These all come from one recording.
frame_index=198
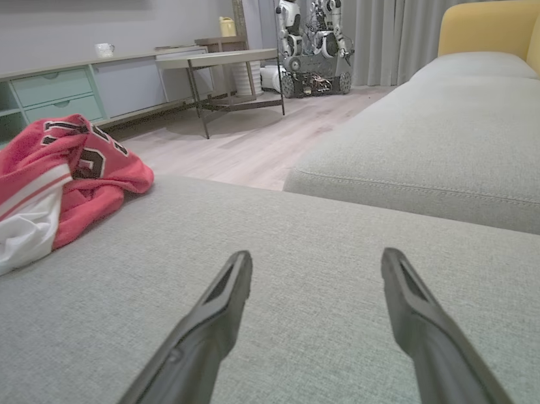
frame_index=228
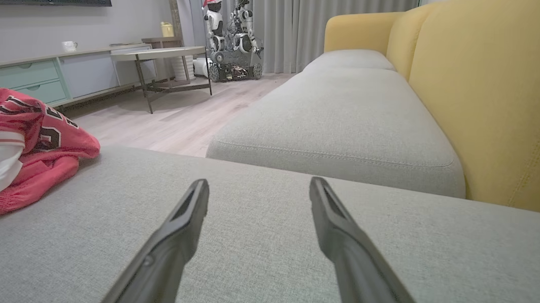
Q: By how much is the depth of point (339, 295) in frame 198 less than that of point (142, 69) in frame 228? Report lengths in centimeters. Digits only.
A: 247.1
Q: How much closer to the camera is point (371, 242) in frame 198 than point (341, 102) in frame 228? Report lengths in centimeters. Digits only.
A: 45.1
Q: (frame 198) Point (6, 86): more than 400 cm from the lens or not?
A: Nope.
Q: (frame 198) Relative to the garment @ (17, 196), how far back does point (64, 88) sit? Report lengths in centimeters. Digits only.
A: 167.0
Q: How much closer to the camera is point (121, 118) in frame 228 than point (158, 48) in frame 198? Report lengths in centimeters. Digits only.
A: 92.0
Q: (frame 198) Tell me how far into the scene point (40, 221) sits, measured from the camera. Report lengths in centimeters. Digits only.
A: 34.1
